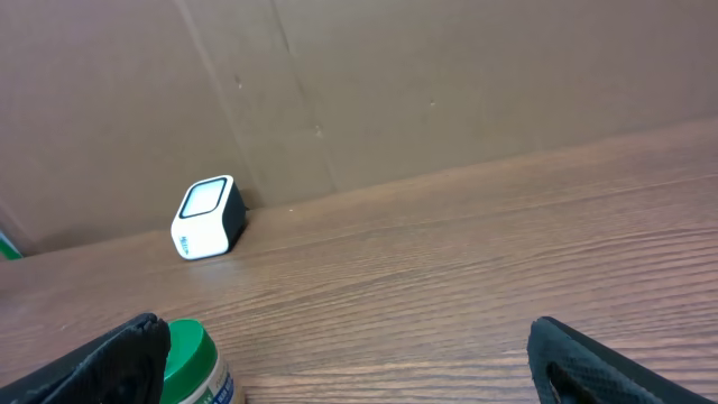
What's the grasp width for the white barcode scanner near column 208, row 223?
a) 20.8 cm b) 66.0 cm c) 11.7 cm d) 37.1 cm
c)
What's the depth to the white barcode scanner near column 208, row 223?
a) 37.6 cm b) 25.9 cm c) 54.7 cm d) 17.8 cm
c)
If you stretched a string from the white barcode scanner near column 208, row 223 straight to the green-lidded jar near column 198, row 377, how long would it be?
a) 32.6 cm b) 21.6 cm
a)
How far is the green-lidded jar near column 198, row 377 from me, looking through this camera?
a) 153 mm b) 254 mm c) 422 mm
b)
